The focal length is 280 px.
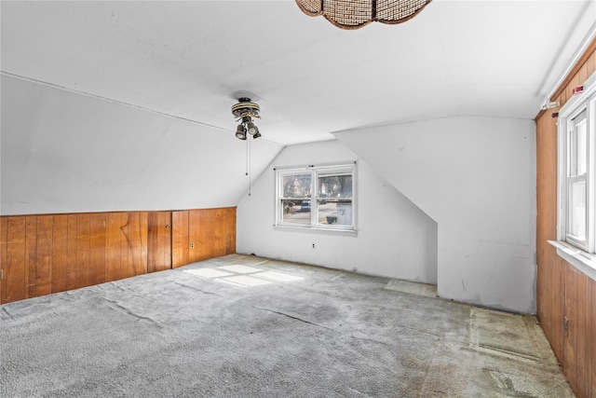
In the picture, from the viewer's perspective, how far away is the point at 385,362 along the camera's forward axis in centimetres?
213

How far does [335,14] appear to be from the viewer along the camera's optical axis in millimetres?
916

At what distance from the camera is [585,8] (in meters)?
1.29

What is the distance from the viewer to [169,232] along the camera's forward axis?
16.2 feet

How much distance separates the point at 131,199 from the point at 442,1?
4437mm

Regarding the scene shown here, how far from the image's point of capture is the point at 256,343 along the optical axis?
240cm

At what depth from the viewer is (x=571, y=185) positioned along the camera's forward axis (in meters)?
2.05

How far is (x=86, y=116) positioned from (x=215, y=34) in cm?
206

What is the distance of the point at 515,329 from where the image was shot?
104 inches

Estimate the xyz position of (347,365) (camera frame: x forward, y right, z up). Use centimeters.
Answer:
(208, 37, -124)

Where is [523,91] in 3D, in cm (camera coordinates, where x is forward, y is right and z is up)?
(230, 186, 88)

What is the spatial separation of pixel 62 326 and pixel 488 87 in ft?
14.4

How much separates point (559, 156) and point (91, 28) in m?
3.33

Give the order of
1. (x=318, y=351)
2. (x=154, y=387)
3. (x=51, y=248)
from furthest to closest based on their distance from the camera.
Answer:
(x=51, y=248) > (x=318, y=351) > (x=154, y=387)

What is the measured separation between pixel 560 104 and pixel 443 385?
223 centimetres

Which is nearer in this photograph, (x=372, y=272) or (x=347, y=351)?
(x=347, y=351)

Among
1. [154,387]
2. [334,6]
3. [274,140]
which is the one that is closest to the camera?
[334,6]

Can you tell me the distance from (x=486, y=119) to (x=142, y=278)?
5.09 metres

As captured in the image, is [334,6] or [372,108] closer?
[334,6]

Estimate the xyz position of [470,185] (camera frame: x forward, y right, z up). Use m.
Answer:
(3.24, 2.00, 0.16)

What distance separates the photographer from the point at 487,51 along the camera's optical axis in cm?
173

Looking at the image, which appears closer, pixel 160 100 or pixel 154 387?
pixel 154 387

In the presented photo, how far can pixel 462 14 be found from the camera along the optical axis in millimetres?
1396
